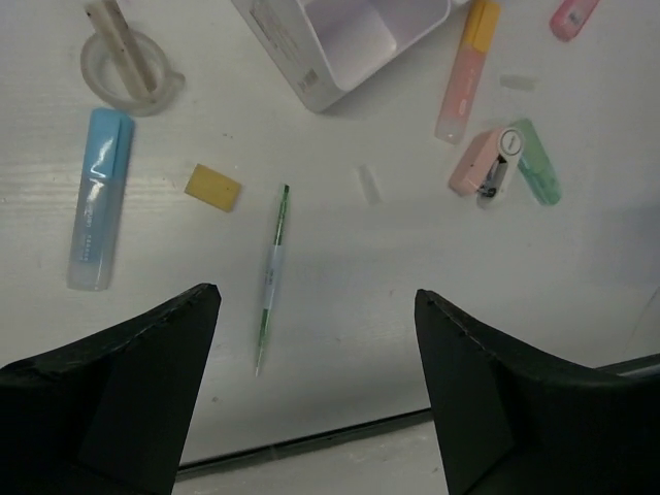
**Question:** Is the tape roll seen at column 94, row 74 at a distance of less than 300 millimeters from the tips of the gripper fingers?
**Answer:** Yes

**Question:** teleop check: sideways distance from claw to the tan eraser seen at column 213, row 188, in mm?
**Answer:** Around 75 millimeters left.

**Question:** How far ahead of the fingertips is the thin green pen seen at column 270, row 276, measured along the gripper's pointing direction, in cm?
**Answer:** Approximately 9.6 centimeters.

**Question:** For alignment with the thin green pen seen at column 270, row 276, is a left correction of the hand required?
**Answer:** Yes

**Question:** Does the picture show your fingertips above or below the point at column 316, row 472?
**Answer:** In the picture, the fingertips are above the point at column 316, row 472.

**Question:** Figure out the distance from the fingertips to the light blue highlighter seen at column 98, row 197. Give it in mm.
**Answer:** About 185 millimeters from the light blue highlighter seen at column 98, row 197.

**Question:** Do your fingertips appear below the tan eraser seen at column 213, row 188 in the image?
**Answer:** Yes.

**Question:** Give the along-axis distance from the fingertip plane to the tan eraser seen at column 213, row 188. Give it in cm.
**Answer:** It's 12.7 centimeters.

